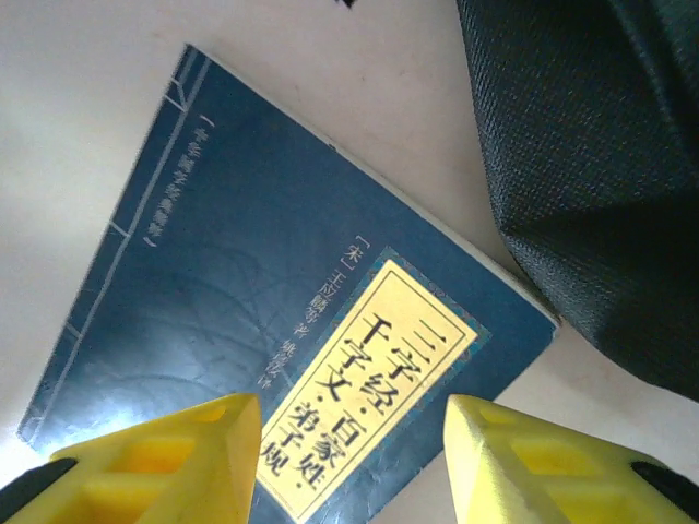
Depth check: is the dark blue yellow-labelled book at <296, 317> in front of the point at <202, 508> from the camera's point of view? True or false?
false
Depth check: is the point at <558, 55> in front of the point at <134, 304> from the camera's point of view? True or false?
true
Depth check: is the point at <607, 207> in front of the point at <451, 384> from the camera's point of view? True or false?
true
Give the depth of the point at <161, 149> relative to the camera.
13.7 centimetres
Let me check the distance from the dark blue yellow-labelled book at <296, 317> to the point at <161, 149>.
7.0 centimetres
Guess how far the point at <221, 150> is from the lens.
13.0 centimetres
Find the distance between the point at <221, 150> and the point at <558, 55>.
9.3 centimetres
